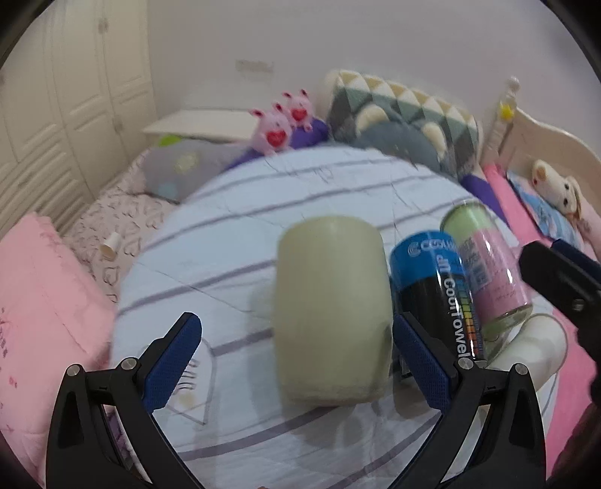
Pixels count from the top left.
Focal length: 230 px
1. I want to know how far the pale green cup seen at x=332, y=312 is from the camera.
10.6 cm.
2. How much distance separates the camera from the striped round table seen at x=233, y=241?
21.2 cm.
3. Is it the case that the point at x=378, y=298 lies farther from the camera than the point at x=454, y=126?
No.
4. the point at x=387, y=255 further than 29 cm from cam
No.
